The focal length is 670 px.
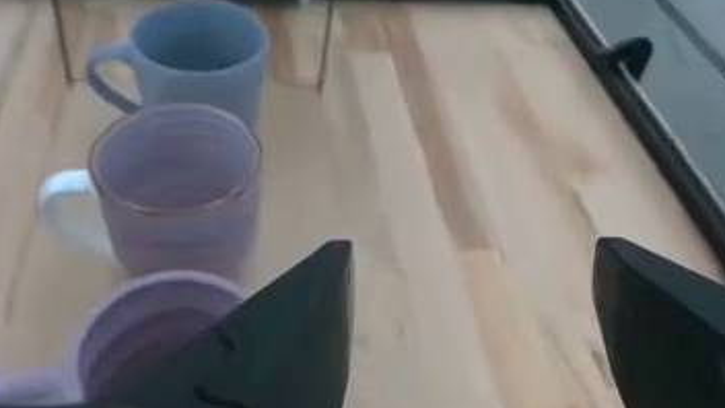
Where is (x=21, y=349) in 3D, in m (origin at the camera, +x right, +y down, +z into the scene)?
(-0.209, 0.088, 0.434)

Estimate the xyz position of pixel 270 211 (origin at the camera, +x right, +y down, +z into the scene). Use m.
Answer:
(-0.071, 0.005, 0.536)

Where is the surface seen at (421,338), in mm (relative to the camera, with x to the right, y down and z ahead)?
(42, 93, 472)

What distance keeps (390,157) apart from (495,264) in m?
0.138

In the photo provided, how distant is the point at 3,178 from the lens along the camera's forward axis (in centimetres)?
52.6

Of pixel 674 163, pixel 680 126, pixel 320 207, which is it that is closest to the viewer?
pixel 320 207

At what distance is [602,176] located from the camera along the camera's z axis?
61.0 cm

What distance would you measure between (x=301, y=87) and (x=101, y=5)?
240 mm

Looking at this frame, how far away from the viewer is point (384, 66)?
687 millimetres

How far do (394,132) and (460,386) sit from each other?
0.826 feet

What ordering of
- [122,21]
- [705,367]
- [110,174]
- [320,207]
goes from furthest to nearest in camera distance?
[122,21] → [320,207] → [110,174] → [705,367]

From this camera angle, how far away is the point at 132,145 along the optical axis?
14.58 inches

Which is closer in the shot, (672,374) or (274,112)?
(672,374)

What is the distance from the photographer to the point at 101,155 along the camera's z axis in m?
0.352

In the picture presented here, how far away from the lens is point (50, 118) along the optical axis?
578 mm

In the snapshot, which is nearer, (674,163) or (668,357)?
(668,357)

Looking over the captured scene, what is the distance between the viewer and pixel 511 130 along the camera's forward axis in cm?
64.0

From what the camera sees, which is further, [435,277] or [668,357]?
[435,277]

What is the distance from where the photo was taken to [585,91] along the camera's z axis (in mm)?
701

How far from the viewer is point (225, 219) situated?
35.4 cm

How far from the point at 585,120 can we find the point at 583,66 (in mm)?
98

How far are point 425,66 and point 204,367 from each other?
0.653 meters

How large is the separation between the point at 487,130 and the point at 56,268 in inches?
15.05
